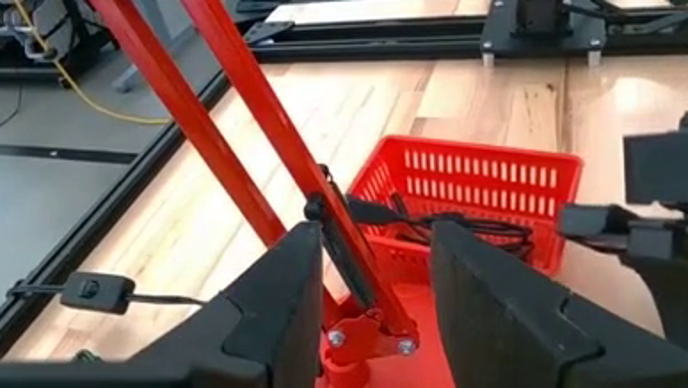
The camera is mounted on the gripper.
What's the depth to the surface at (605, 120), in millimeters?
509 mm.

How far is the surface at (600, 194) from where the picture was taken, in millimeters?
444 mm.

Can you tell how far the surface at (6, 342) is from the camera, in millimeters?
439 mm.

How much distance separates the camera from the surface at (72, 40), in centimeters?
291.7 cm.

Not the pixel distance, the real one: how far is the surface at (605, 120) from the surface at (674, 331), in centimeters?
26.9 cm.

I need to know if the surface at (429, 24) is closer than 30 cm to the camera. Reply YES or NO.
NO.

